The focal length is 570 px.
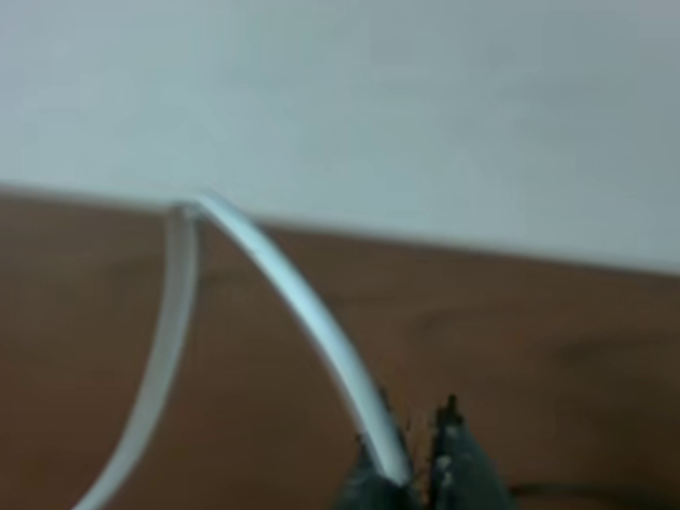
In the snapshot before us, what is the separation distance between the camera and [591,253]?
1.441ft

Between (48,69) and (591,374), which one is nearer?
(591,374)

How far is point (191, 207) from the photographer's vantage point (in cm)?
60.2

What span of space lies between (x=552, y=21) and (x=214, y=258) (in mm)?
345

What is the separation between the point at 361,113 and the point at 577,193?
180mm

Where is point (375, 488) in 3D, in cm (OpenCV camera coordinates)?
(0.5, 3.1, 7.5)

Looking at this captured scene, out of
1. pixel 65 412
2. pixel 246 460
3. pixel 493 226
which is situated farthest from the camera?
pixel 493 226

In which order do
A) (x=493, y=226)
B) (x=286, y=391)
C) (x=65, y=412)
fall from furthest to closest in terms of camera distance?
(x=493, y=226) > (x=65, y=412) > (x=286, y=391)

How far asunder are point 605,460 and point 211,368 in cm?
27.5

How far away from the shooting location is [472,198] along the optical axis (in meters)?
0.463

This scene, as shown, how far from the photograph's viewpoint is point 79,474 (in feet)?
1.245

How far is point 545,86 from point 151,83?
0.334m

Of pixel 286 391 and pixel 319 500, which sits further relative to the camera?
pixel 286 391

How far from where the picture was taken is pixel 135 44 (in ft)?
1.636

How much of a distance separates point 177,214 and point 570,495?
0.456 metres

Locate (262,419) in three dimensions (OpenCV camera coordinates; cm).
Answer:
(-5.0, 10.9, 38.2)

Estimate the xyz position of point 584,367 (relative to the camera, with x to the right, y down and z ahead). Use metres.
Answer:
(0.161, 0.074, 0.355)

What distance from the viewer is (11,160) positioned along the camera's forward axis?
669 millimetres

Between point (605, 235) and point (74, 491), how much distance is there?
16.35 inches

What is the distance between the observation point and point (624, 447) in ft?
1.009

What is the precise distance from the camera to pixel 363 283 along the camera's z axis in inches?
18.39

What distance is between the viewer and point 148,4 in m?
0.469
